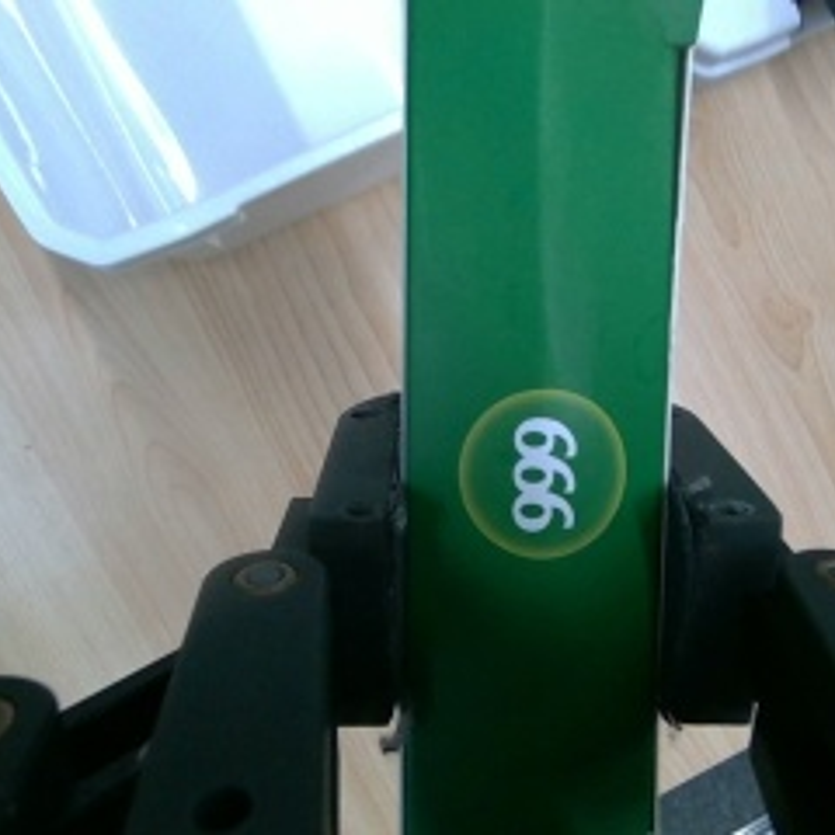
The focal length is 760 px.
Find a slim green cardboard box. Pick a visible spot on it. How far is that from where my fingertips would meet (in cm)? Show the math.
Where the fingertips would meet: pixel (510, 461), depth ≈ 11.2 cm
Slim green cardboard box: pixel (547, 78), depth ≈ 7.8 cm
Ahead = object depth - fingertip depth = 7.8 - 11.2 = -3.4 cm
Right of the fingertips ≈ 0.1 cm
Down from the fingertips ≈ -4.1 cm
Straight-line distance = sqrt(ahead^2 + right^2 + down^2) = sqrt((-3.4)^2 + 0.1^2 + (-4.1)^2) = 5.3 cm
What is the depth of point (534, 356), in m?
0.080
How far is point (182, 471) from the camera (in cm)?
33.9
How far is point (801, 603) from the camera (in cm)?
6.9
